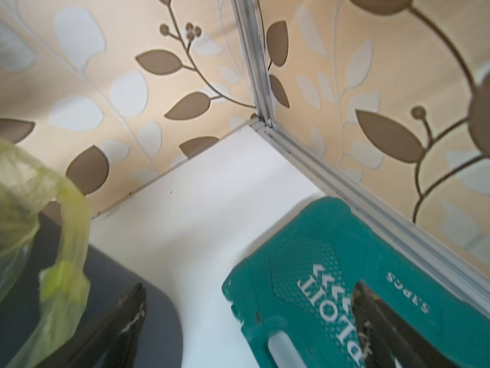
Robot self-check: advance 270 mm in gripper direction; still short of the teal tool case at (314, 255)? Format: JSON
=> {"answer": false}
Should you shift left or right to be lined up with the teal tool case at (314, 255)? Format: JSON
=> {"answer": "right"}
